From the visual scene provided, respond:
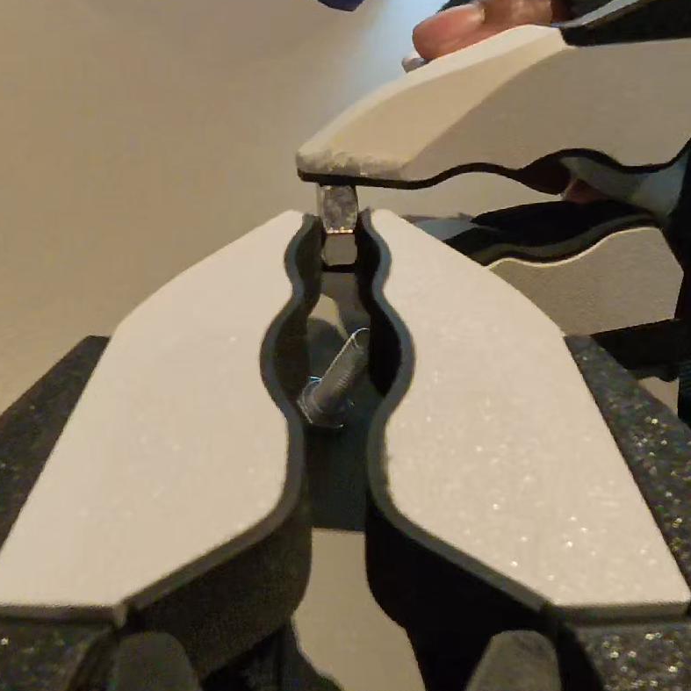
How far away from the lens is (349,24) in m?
0.377

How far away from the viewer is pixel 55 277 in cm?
20.8

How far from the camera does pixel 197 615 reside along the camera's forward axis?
6.9 cm

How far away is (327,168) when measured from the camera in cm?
13.4

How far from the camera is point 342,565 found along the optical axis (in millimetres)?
195

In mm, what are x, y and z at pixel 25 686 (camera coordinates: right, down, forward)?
(-26, 27, 60)

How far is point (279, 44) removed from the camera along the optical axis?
33.5cm

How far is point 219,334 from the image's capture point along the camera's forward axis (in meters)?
0.096

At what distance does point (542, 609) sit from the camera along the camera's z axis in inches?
2.63

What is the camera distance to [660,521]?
7.5 centimetres
